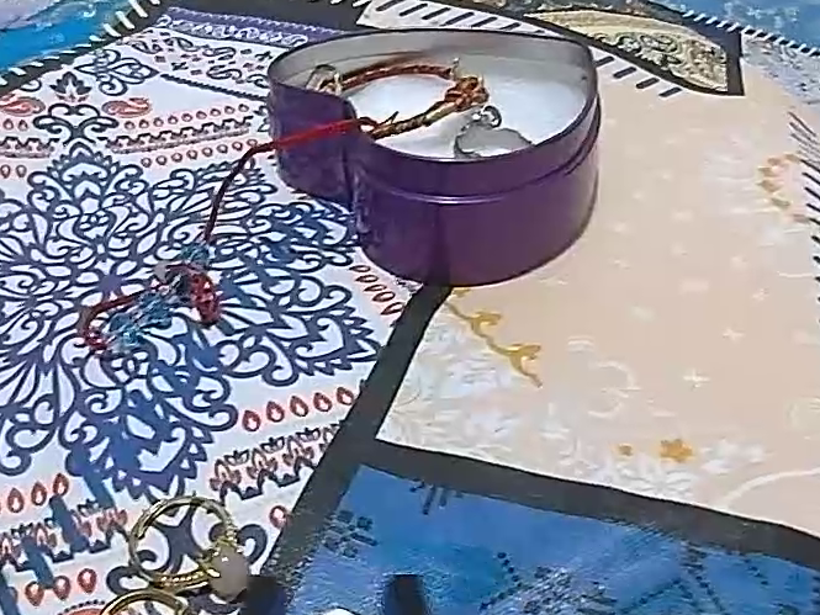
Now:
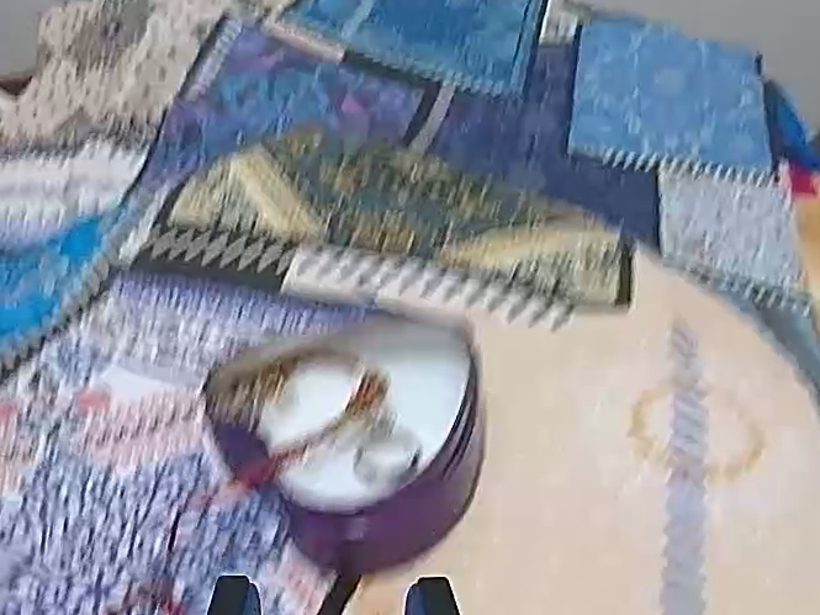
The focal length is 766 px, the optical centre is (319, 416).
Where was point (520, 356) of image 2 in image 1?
[632, 107]
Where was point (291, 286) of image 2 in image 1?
[369, 21]
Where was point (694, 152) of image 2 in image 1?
[777, 26]
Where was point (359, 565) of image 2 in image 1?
[454, 273]
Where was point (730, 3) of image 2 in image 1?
out of view
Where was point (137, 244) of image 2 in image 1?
out of view
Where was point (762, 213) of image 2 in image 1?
out of view
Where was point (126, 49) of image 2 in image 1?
out of view
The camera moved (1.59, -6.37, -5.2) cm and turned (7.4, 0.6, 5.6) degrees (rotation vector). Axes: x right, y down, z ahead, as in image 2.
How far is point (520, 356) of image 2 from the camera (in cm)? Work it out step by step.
In image 1: (632, 107)
Lens distortion: too large to triangulate
Estimated depth ≈ 31.0 cm
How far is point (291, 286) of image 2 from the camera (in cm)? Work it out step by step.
In image 1: (369, 21)
Lens distortion: too large to triangulate
Estimated depth ≈ 35.4 cm
